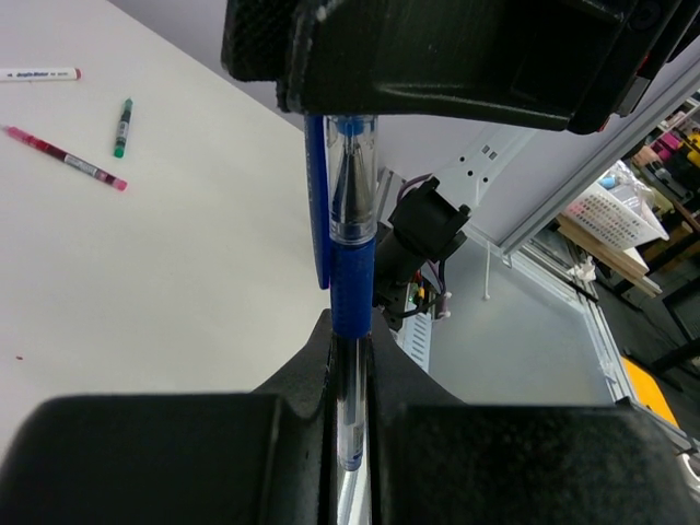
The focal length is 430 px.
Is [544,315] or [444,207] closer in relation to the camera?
[444,207]

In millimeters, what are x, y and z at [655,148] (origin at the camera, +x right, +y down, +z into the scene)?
(3568, -1384, 5051)

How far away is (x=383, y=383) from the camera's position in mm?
84

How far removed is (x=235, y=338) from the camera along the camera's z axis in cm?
39.9

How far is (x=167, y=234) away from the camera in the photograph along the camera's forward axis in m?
0.43

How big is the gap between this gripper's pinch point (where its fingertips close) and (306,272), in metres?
0.37

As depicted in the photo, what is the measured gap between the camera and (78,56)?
0.55 m

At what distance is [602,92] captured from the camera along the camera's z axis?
0.309ft

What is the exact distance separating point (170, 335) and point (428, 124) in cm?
59.5

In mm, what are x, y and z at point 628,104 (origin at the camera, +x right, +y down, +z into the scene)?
(64, -38, 100)

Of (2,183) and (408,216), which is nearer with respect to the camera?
(2,183)

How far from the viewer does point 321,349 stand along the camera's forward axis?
105mm

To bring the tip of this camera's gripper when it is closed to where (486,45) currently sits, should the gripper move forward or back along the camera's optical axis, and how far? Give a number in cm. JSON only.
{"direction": "back", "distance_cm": 7.5}

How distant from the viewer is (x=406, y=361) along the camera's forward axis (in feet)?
0.32

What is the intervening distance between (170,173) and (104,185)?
8.0 cm

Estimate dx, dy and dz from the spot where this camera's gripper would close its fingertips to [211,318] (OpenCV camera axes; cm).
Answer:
(-13.3, 3.2, 24.9)

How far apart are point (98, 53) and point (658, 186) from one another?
5.21 metres

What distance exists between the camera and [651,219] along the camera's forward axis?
980 mm

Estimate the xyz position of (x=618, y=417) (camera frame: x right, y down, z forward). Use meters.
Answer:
(0.021, 0.012, 0.034)

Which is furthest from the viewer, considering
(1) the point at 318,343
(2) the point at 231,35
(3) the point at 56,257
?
(3) the point at 56,257

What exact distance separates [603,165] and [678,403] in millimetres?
3081

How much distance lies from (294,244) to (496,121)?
1.521ft

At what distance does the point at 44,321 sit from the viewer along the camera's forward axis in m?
0.32

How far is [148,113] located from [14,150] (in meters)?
0.18

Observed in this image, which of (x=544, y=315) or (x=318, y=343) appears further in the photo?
(x=544, y=315)

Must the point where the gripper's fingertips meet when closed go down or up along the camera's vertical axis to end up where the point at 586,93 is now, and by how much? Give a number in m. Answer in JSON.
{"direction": "up", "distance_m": 0.057}

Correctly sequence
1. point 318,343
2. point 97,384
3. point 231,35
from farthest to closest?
point 97,384
point 318,343
point 231,35
